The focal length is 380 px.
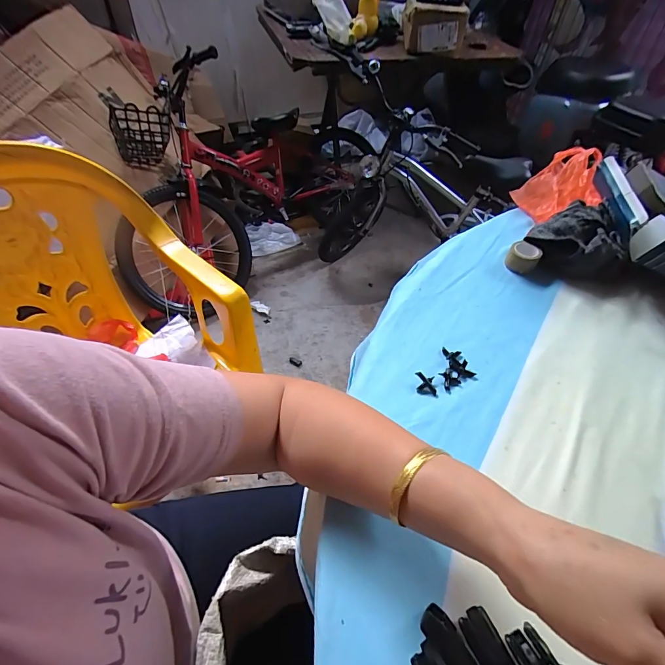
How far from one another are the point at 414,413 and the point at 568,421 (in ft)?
0.460

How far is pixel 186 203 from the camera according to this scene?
1.502m

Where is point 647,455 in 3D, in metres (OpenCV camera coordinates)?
(0.276, 0.108, 0.331)

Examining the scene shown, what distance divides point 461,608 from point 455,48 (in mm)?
1709

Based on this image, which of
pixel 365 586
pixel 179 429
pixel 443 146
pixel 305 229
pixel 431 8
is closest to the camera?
pixel 179 429

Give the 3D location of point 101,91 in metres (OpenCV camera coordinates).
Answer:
(-0.900, -0.941, 1.475)

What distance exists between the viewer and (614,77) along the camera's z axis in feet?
5.277

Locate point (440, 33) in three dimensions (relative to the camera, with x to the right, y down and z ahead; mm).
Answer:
(383, -1064, 1346)

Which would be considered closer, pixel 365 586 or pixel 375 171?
pixel 365 586

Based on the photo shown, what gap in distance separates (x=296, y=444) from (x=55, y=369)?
164 mm

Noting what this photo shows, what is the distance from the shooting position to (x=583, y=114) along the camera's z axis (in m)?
1.645

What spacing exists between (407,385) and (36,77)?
5.965 feet

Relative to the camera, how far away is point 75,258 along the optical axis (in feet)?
2.761

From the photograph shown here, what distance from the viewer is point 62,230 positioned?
82.3 centimetres

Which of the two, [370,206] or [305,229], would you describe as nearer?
[370,206]

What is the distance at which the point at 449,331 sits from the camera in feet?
1.386

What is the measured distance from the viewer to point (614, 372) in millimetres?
386

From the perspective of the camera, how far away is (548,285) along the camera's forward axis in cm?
47.4

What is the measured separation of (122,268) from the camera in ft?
4.573

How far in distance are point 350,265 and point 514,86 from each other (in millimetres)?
1478

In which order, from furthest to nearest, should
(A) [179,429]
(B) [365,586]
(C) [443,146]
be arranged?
(C) [443,146]
(B) [365,586]
(A) [179,429]

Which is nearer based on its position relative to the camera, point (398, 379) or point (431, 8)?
point (398, 379)

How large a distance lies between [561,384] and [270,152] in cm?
158.1
